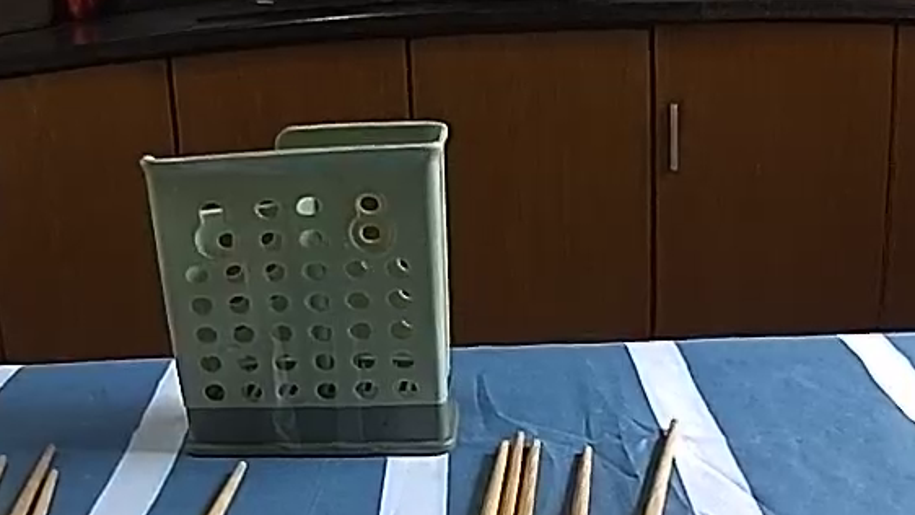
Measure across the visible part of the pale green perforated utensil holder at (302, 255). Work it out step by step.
Physical size ≈ 12.8 cm
Edges: (165, 297), (446, 285)
Size in the image = √((446 - 165)² + (297 - 285)²) = 281 px
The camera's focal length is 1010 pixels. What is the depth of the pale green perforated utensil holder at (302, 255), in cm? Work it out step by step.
Distance from the camera = focal length × physical size / size in the image = 1010 × 12.8 / 281 = 46.0 cm
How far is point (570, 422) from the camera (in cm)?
48.9
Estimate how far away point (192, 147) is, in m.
1.524
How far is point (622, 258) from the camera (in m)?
1.621
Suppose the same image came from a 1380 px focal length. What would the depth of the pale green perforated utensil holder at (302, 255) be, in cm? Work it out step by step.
Distance from the camera = focal length × physical size / size in the image = 1380 × 12.8 / 281 = 62.9 cm
